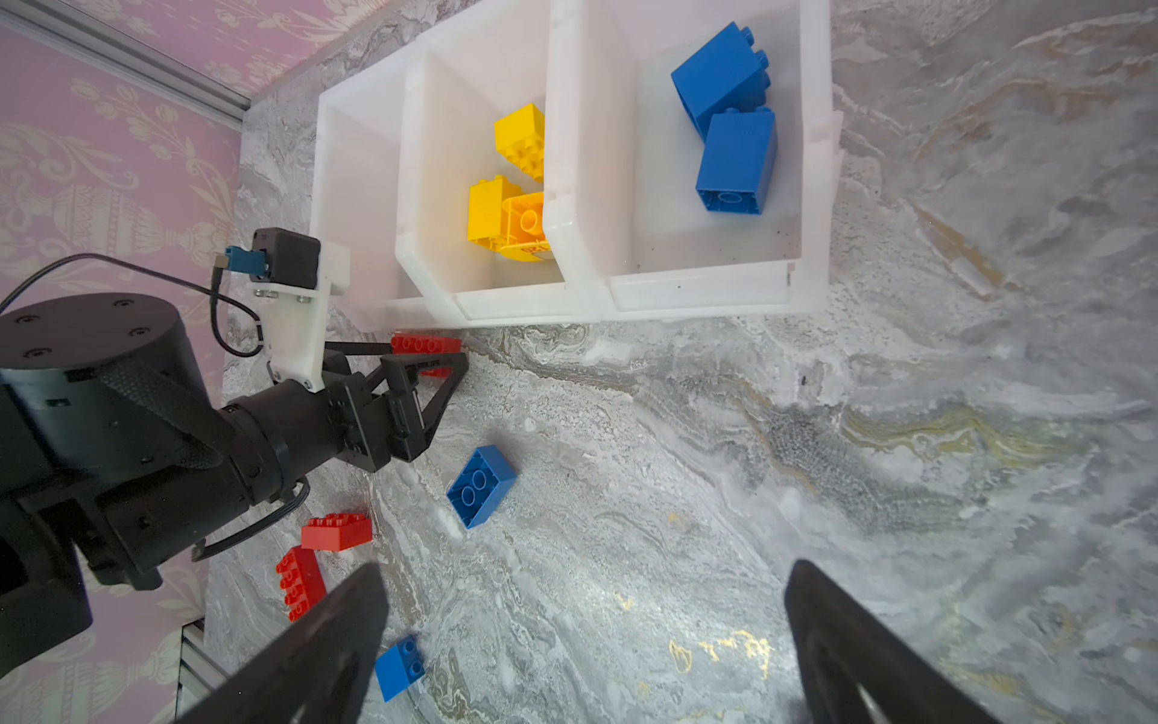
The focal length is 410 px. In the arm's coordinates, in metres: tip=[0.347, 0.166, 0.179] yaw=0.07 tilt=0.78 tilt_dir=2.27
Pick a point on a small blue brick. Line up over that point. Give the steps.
Small blue brick: at (737, 161)
Spot straight below the gripper: (721, 481)
Error right in the picture ~ 0.024 m
Error up in the picture ~ 0.157 m
Picture right, in the arm's axes = (cos(yaw), sin(yaw)) = (cos(0.07), sin(0.07)) = (0.998, 0.070)
Picture up, in the arm's axes = (-sin(yaw), cos(yaw)) = (-0.070, 0.998)
Move = error right * picture right + error up * picture up = 0.024 * (0.998, 0.070) + 0.157 * (-0.070, 0.998) = (0.013, 0.158) m
Goal = tip + move = (0.347, 0.166) + (0.013, 0.158) = (0.360, 0.324) m
Length of the move = sqrt(0.013**2 + 0.158**2) = 0.159 m
Lined up to begin with (within 0.02 m)? 0.159 >= 0.02, so no
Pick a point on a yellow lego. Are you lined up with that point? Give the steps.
Yellow lego: at (488, 192)
Spot straight below the gripper: (721, 481)
Error right in the picture ~ -0.145 m
Error up in the picture ~ 0.186 m
Picture right, in the arm's axes = (cos(yaw), sin(yaw)) = (cos(0.07), sin(0.07)) = (0.998, 0.070)
Picture up, in the arm's axes = (-sin(yaw), cos(yaw)) = (-0.070, 0.998)
Move = error right * picture right + error up * picture up = -0.145 * (0.998, 0.070) + 0.186 * (-0.070, 0.998) = (-0.158, 0.175) m
Goal = tip + move = (0.347, 0.166) + (-0.158, 0.175) = (0.189, 0.341) m
Length of the move = sqrt((-0.158)**2 + 0.175**2) = 0.236 m
Lined up (within 0.02 m)? 0.236 >= 0.02, so no
